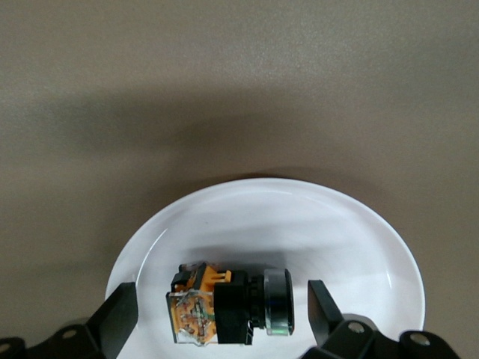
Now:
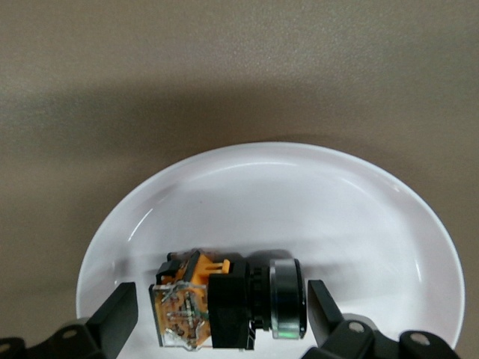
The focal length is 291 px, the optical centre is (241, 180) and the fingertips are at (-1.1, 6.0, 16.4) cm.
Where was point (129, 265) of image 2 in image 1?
[148, 275]
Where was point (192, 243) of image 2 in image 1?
[199, 255]
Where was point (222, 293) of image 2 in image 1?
[225, 299]
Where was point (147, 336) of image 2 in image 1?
[162, 335]
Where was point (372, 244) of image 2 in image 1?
[348, 254]
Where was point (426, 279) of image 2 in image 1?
[394, 283]
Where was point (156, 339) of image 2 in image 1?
[171, 337]
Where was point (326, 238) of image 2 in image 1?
[310, 250]
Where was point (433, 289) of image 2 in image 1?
[400, 292]
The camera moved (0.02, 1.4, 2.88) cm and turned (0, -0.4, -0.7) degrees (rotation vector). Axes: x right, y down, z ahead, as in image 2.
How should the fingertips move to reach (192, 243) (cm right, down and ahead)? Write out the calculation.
In image 1: (199, 255)
Lens distortion: small, but the shift is too small to rely on once the turn is undone
Estimated depth ≈ 14.5 cm
Right of the camera = (x − centre x) × depth / focal length = (192 − 241) × 14.5 / 291 = -2.4 cm
Down from the camera = (y − centre y) × depth / focal length = (243 − 180) × 14.5 / 291 = 3.1 cm
Offset = (right, down, depth) − fingertips = (-2.4, 3.1, 14.5) − (-1.1, 6.0, 16.4) = (-1.3, -2.9, -1.9) cm
Between the fingers? no
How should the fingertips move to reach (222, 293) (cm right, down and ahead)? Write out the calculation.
In image 1: (225, 299)
Lens distortion: small
Corrected for the turn = (225, 299) rotated by (0, 0.4, 0.7) degrees = (226, 299)
Shift in y = 299 − 293 = 6 px, too small to triangulate
Estimated depth ≈ 12.5 cm
Right of the camera = (x − centre x) × depth / focal length = (222 − 241) × 12.5 / 291 = -0.8 cm
Down from the camera = (y − centre y) × depth / focal length = (293 − 180) × 12.5 / 291 = 4.9 cm
Offset = (right, down, depth) − fingertips = (-0.8, 4.9, 12.5) − (-1.1, 6.0, 16.4) = (0.3, -1.1, -3.9) cm
Between the fingers? maybe
